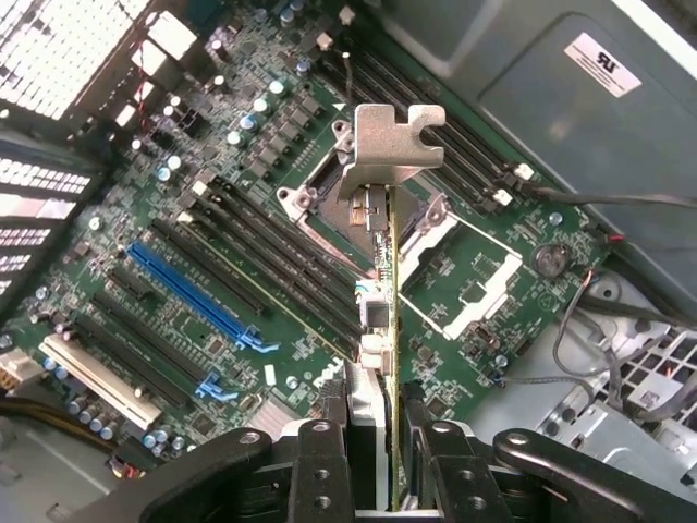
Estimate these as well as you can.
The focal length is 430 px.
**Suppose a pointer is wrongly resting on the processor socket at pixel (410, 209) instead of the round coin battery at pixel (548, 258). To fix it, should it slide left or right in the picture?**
right

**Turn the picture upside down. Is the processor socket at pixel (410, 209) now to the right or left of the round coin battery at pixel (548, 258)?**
right

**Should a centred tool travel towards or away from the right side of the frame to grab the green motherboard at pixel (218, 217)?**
away from

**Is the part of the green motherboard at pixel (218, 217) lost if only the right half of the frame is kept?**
yes

